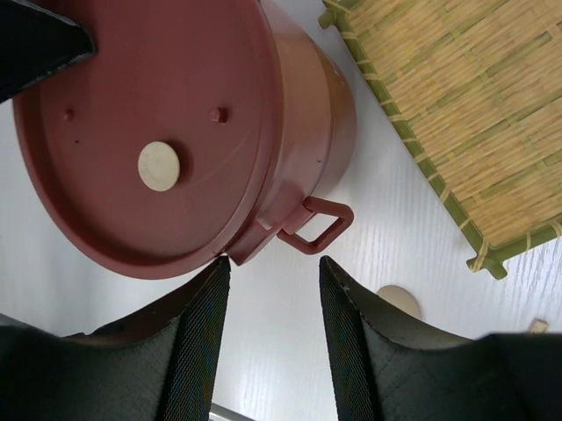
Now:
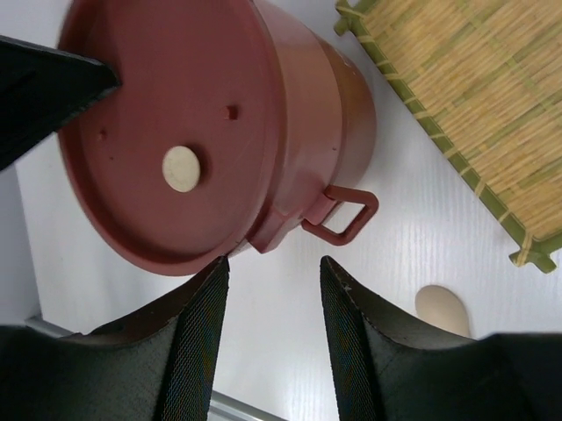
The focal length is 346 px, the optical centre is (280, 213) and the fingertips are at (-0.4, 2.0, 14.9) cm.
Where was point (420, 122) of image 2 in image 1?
[394, 125]
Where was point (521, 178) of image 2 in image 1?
[483, 188]
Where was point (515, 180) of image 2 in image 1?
[478, 189]
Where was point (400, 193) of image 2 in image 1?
[369, 192]
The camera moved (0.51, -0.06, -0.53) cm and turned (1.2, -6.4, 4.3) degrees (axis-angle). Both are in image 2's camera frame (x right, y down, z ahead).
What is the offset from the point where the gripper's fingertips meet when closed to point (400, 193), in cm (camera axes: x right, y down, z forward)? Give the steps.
Same point in image 1: (369, 192)
Lens distortion: small, but the shift is too small to rely on once the turn is undone
Estimated depth ≈ 26.9 cm
Right of the camera = (x - centre x) * depth / focal length = (400 - 280) * 26.9 / 346 = 9.3 cm
Down from the camera = (y - centre y) * depth / focal length = (193 - 213) * 26.9 / 346 = -1.6 cm
Offset = (right, down, depth) - fingertips = (9.3, -1.6, 26.9) - (-0.4, 2.0, 14.9) = (9.7, -3.6, 12.0) cm
Between the fingers? no
